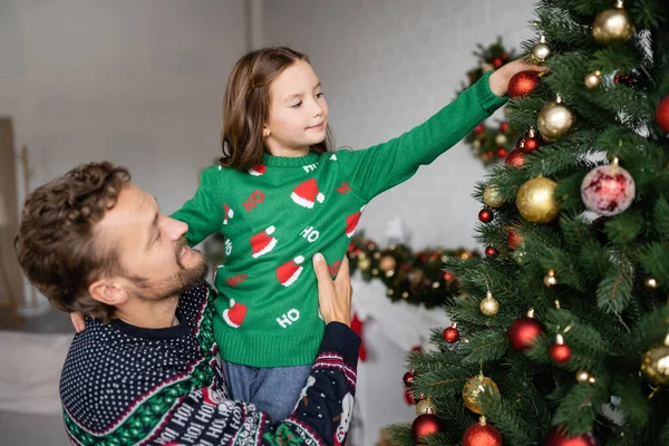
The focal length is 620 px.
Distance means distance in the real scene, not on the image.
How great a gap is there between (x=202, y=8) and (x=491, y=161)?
132 inches

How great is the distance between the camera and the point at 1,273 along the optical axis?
4.26 metres

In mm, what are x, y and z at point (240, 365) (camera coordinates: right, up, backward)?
(-215, -324, -1418)

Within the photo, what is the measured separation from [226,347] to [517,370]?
0.68 metres

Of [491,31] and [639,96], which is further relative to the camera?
[491,31]

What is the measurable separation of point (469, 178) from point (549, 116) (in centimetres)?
199

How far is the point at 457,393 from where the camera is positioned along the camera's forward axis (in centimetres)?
114

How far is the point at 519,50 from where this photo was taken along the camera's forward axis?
8.68 feet

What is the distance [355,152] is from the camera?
147cm

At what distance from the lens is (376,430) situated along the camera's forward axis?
336 cm

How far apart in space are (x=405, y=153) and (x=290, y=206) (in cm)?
29

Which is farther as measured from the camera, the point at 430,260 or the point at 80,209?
the point at 430,260

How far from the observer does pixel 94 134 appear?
15.4ft

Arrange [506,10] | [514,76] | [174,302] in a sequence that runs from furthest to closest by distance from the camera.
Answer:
[506,10]
[174,302]
[514,76]

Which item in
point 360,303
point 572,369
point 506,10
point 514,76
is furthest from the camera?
point 360,303

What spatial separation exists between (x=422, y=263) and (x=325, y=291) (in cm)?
152

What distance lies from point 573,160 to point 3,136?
4319 millimetres

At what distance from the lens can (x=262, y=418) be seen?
122cm

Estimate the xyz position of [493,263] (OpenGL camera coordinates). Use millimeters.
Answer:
(285, -73, -1116)

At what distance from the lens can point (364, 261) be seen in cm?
316

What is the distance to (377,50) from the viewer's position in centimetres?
367

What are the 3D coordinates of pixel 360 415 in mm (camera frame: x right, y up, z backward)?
(142, -1039, -3359)

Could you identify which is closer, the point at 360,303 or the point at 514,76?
the point at 514,76
